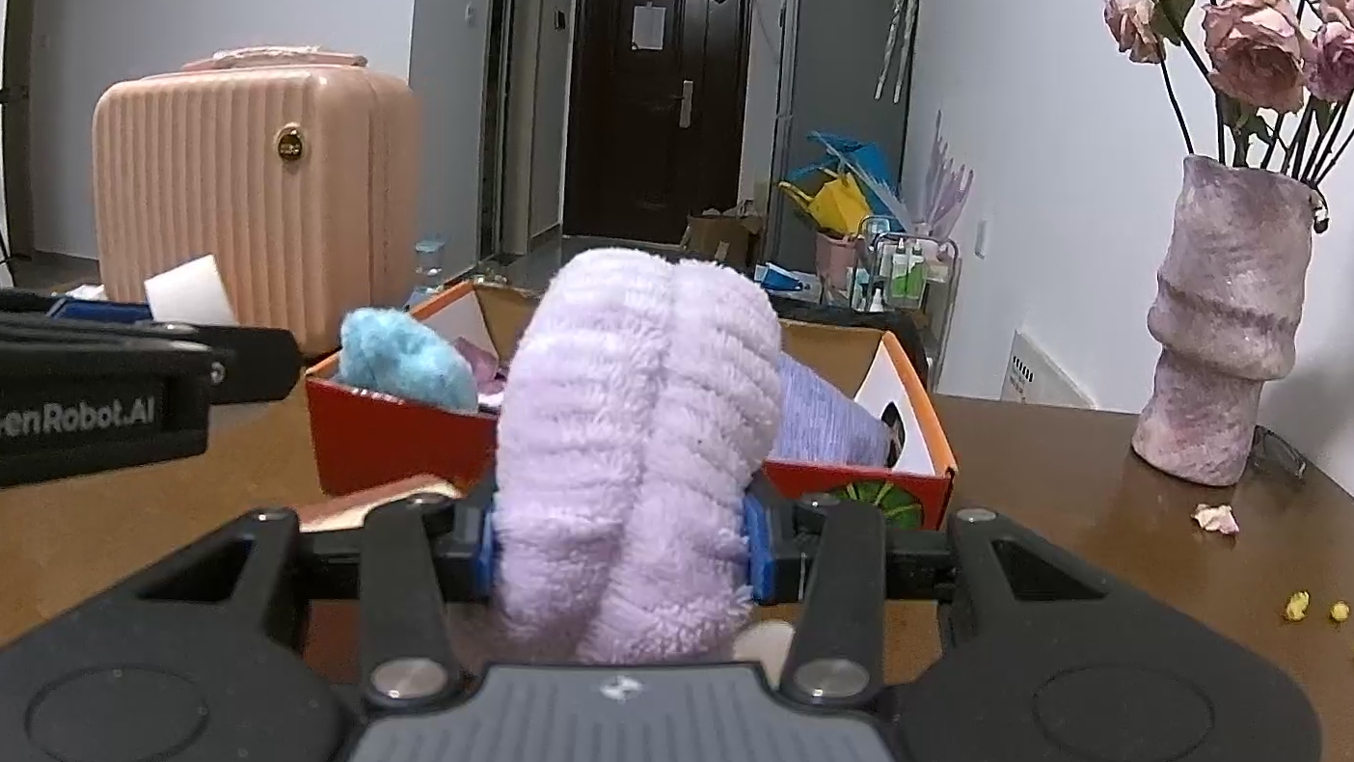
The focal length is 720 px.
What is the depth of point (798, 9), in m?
2.75
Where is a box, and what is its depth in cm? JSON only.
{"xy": [399, 431], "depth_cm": 34.0}
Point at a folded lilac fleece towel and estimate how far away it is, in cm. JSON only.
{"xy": [637, 442], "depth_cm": 11.1}
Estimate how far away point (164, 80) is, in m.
0.51
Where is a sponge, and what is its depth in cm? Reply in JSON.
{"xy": [183, 287], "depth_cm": 15.5}
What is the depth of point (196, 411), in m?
0.10
